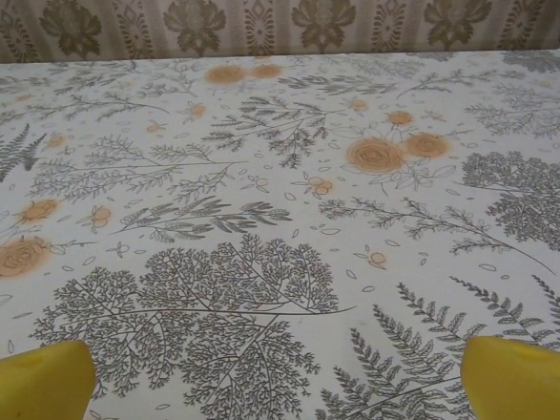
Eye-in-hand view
How much distance lies between pixel <73, 137> and pixel <405, 72>, point to point? I need it in centimeters. 31 cm
is pixel <405, 72> further away than 60 cm from cam no
What's the distance from my viewpoint to pixel <73, 137>? I need it in centimeters. 30 cm
What depth would a depth sensor at the camera report for pixel <43, 202>? I need it in centimeters. 25 cm
What depth does the camera see pixel <477, 117> at? I need it in centimeters. 30 cm
pixel <18, 387> further from lens than pixel <437, 216> no
What's the camera depth reading for pixel <398, 374>? I need it in centimeters. 17 cm
